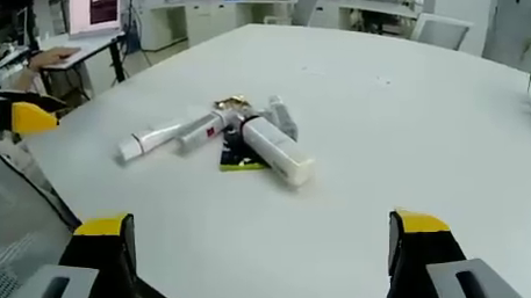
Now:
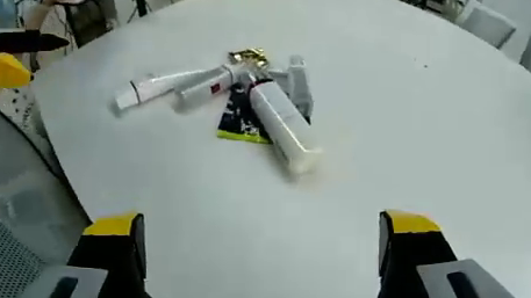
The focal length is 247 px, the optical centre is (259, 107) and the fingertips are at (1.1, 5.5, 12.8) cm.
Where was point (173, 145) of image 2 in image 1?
[182, 183]
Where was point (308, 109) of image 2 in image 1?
[294, 133]
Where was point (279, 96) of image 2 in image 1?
[268, 127]
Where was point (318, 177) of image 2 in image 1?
[317, 187]
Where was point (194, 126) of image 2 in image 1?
[197, 166]
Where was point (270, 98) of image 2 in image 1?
[261, 130]
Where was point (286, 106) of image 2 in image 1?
[276, 133]
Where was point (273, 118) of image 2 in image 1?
[267, 145]
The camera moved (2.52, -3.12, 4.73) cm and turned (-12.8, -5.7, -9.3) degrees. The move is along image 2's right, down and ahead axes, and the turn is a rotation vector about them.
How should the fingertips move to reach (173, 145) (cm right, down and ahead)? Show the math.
In image 1: (182, 183)
Lens distortion: small
Without the rotation = (182, 183) rotated by (12.8, 5.7, 9.3) degrees = (204, 114)
Parallax in x = 204 - 173 = 31 px
Pixels from centre = 204 - 259 = -55 px
Depth = (focal length · move right - pixels from centre · move ahead) / parallax = (247 · 2.52 - (-55) · 4.73) / 31 = (622.44 - (-260.15)) / 31 = 882.59 / 31 = 28.5 cm
Right of the camera ≈ -10.5 cm
Down from the camera ≈ 4.6 cm
Offset = (right, down, depth) - fingertips = (-10.5, 4.6, 28.5) - (1.1, 5.5, 12.8) = (-11.6, -0.9, 15.7) cm
Would closing now pinch that exact spot? no
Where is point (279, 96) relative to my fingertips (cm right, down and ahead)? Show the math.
In image 1: (268, 127)
Lens distortion: small
Without the rotation = (268, 127) rotated by (12.8, 5.7, 9.3) degrees = (294, 75)
Parallax in y = 75 - 96 = -21 px
Pixels from centre = 75 - 107 = -32 px
Depth = (focal length · move down - pixels from centre · move ahead) / parallax = (247 · (-3.12) - (-32) · 4.73) / (-21) = (-770.64 - (-151.36)) / (-21) = -619.28 / (-21) = 29.5 cm
Right of the camera = (x - centre x) · depth / focal length = (279 - 259) · 29.5 / 247 = 2.4 cm
Down from the camera = (y - centre y) · depth / focal length = (96 - 107) · 29.5 / 247 = -1.3 cm
Offset = (right, down, depth) - fingertips = (2.4, -1.3, 29.5) - (1.1, 5.5, 12.8) = (1.3, -6.8, 16.7) cm
Would closing now pinch that exact spot? no
